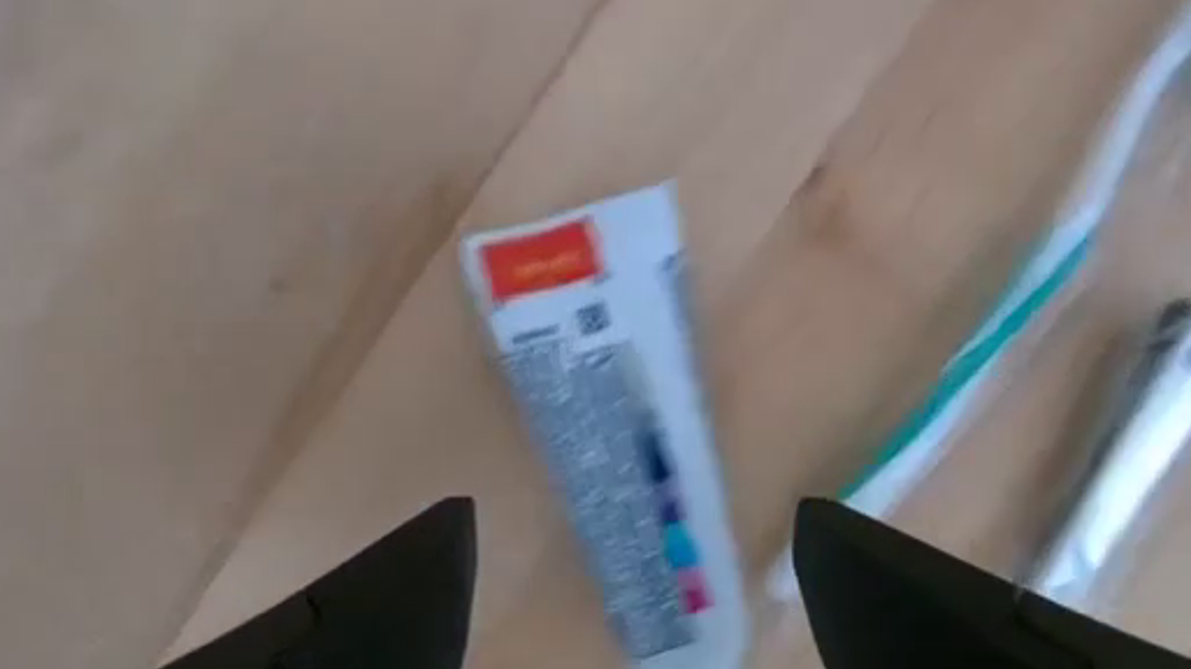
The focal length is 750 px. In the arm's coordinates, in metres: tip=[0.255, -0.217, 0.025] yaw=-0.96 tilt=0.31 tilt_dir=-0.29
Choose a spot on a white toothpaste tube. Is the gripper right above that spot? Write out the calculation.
White toothpaste tube: pixel (602, 493)
Going straight down, the gripper lands at: (610, 506)
Error right in the picture: about -0.001 m
Error up in the picture: about 0.002 m
Picture right, in the arm's axes = (cos(yaw), sin(yaw)) = (cos(-0.96), sin(-0.96)) = (0.574, -0.819)
Picture up, in the arm's axes = (-sin(yaw), cos(yaw)) = (0.819, 0.574)
Move = error right * picture right + error up * picture up = -0.001 * (0.574, -0.819) + 0.002 * (0.819, 0.574) = (0.001, 0.002) m
Goal = tip + move = (0.255, -0.217) + (0.001, 0.002) = (0.256, -0.215) m
Length of the move = sqrt(0.001^2 + 0.002^2) = 0.002 m
Lined up (within 0.02 m)? 0.002 < 0.02, so yes
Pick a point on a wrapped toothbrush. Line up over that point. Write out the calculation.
Wrapped toothbrush: pixel (985, 331)
Going straight down, the gripper lands at: (610, 506)
Error right in the picture: about 0.076 m
Error up in the picture: about 0.027 m
Picture right, in the arm's axes = (cos(yaw), sin(yaw)) = (cos(-0.96), sin(-0.96)) = (0.574, -0.819)
Picture up, in the arm's axes = (-sin(yaw), cos(yaw)) = (0.819, 0.574)
Move = error right * picture right + error up * picture up = 0.076 * (0.574, -0.819) + 0.027 * (0.819, 0.574) = (0.066, -0.047) m
Goal = tip + move = (0.255, -0.217) + (0.066, -0.047) = (0.321, -0.264) m
Length of the move = sqrt(0.066^2 + (-0.047)^2) = 0.081 m
Lined up to begin with (within 0.02 m)? 0.081 >= 0.02, so no
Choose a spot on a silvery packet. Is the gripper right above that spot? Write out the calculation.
Silvery packet: pixel (1148, 412)
Going straight down, the gripper lands at: (610, 506)
Error right in the picture: about 0.106 m
Error up in the picture: about 0.012 m
Picture right, in the arm's axes = (cos(yaw), sin(yaw)) = (cos(-0.96), sin(-0.96)) = (0.574, -0.819)
Picture up, in the arm's axes = (-sin(yaw), cos(yaw)) = (0.819, 0.574)
Move = error right * picture right + error up * picture up = 0.106 * (0.574, -0.819) + 0.012 * (0.819, 0.574) = (0.071, -0.080) m
Goal = tip + move = (0.255, -0.217) + (0.071, -0.080) = (0.326, -0.297) m
Length of the move = sqrt(0.071^2 + (-0.080)^2) = 0.107 m
Lined up (within 0.02 m)? 0.107 >= 0.02, so no
